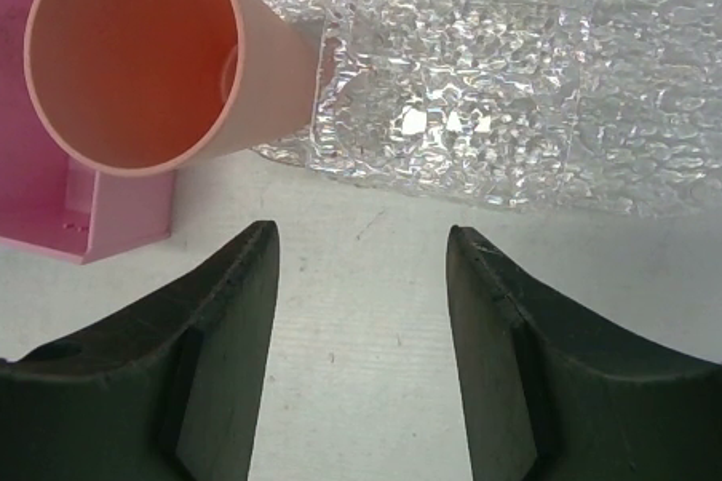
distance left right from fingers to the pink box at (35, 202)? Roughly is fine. Left: 185 millimetres
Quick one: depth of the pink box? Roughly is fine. 349 millimetres
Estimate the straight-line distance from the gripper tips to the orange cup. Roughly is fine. 184 millimetres
